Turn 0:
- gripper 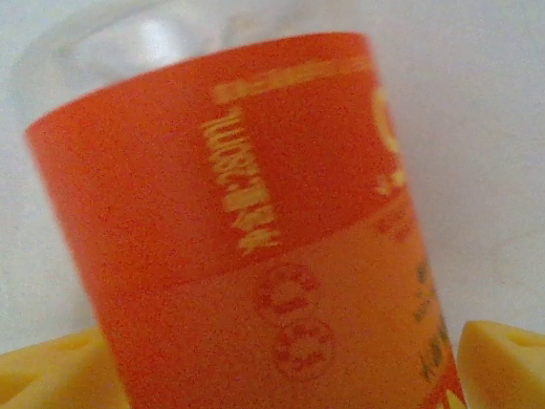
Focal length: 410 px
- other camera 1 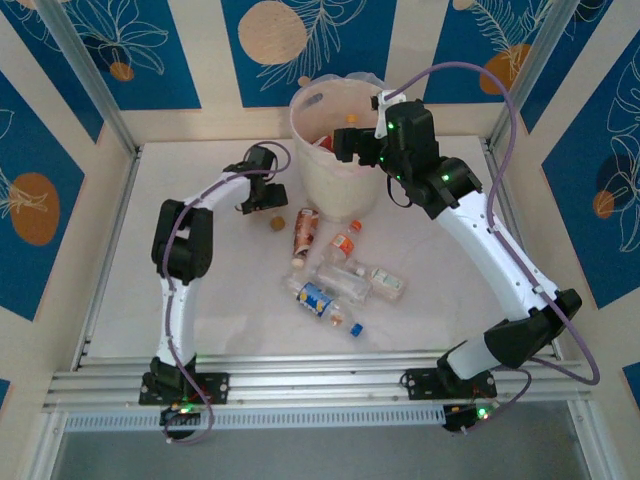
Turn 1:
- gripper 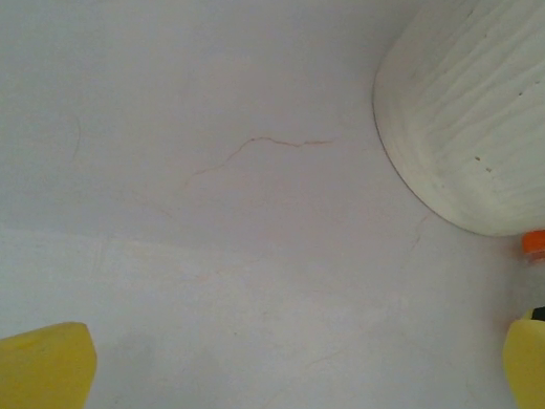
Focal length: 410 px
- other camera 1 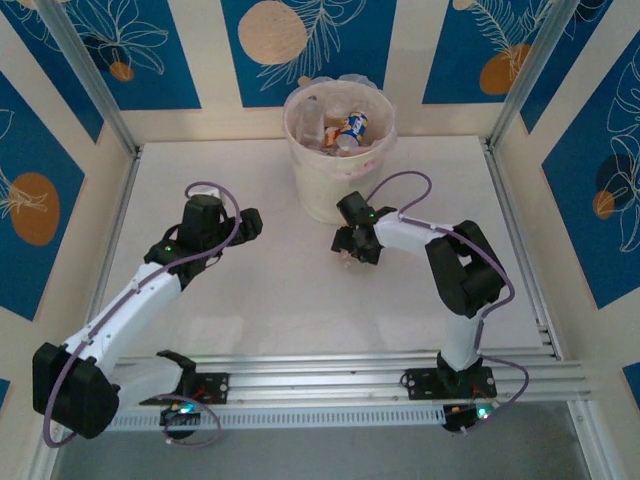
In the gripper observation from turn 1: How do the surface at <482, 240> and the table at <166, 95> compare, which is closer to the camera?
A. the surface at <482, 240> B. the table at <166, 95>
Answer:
B
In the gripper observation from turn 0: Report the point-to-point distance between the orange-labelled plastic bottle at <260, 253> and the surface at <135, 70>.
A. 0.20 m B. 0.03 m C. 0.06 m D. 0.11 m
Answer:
C
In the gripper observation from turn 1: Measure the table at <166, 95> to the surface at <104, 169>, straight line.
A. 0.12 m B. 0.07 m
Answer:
B
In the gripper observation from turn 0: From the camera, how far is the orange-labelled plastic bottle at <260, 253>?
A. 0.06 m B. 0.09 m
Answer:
A
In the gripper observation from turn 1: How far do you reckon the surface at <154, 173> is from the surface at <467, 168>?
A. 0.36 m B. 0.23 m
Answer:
B
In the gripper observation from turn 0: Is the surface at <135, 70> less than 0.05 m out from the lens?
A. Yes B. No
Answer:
B
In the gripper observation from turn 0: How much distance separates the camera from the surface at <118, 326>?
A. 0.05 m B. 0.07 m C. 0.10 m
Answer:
B
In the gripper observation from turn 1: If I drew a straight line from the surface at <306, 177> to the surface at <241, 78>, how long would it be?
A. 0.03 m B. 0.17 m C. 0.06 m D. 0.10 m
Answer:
D
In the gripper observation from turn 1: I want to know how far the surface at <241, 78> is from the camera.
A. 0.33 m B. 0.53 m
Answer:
A
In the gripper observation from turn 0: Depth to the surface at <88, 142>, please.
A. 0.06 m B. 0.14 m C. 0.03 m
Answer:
A
